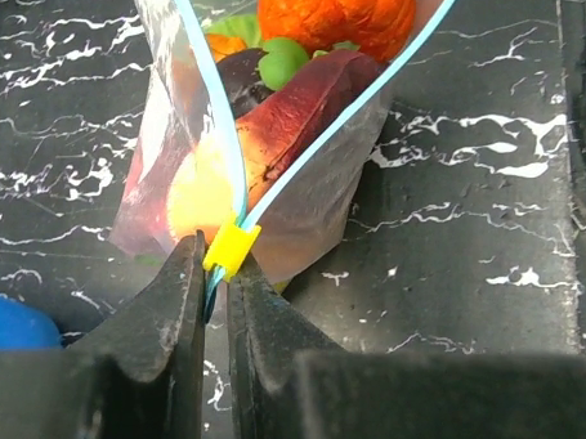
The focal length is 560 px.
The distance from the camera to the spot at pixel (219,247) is 123 mm.
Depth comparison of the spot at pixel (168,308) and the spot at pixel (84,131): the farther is the spot at pixel (84,131).
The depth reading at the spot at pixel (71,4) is 469 mm.
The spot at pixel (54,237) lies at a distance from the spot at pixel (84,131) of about 88 mm.
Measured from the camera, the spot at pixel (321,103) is 169 mm away.
